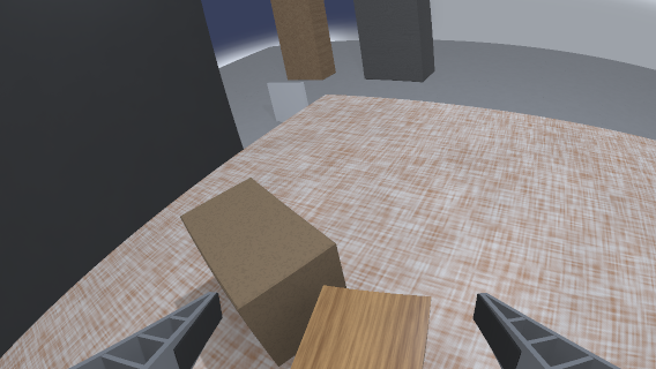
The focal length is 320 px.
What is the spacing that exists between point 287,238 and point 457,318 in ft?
0.323

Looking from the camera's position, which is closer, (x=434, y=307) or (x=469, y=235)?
(x=434, y=307)

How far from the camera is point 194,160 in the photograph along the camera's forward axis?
602 mm

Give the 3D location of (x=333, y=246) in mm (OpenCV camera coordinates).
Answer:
(2, 27, 138)

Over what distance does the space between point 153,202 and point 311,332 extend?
52.8 centimetres

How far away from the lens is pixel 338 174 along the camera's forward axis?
0.941ft

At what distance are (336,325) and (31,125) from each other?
503 mm

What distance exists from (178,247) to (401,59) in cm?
268.7

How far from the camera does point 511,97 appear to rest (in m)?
2.085

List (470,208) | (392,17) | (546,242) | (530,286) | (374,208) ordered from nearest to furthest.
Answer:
(530,286), (546,242), (470,208), (374,208), (392,17)

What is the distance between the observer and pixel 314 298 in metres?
0.143

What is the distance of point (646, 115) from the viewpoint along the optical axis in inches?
61.53

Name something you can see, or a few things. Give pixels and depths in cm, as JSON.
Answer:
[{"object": "box", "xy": [266, 262], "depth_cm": 13.5}, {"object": "block", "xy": [363, 341], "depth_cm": 10.8}]

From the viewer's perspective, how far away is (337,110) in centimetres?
41.6

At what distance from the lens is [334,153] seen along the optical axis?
0.320 m

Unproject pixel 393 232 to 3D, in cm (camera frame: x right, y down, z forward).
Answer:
(4.4, 3.3, 21.5)

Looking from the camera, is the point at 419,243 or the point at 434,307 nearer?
the point at 434,307

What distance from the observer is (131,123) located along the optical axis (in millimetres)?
473
